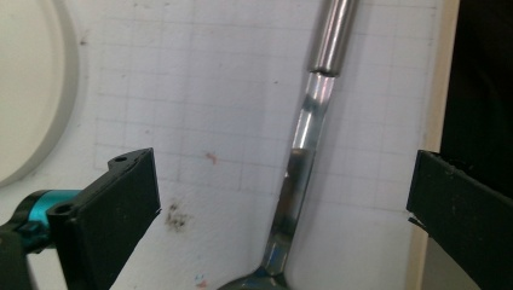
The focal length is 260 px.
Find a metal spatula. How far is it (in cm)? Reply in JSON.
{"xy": [313, 110], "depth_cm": 18.5}
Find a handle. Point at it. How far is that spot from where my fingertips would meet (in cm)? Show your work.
Where the fingertips would meet: at (279, 162), depth: about 11.4 cm
Handle: at (332, 33), depth: about 18.0 cm
Ahead = object depth - fingertip depth = 18.0 - 11.4 = 6.6 cm
Right of the fingertips: about 4.2 cm
Down from the fingertips: about -8.4 cm
Straight-line distance = sqrt(ahead^2 + right^2 + down^2) = sqrt(6.6^2 + 4.2^2 + (-8.4)^2) = 11.5 cm
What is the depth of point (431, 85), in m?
0.175
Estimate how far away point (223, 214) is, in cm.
19.8
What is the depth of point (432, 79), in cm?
17.4
